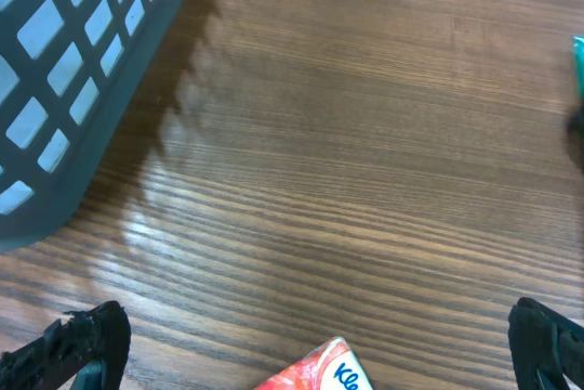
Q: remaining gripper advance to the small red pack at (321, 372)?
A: 3.8 cm or so.
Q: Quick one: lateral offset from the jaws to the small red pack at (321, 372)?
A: 0.2 cm left to line up with the small red pack at (321, 372).
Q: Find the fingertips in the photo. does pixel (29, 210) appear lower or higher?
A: Pixel (29, 210) is higher in the photo.
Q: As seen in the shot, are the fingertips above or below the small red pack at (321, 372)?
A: The fingertips appear above the small red pack at (321, 372) in the shot.
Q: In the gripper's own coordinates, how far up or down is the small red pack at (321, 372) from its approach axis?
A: Around 7.1 cm down, I think.
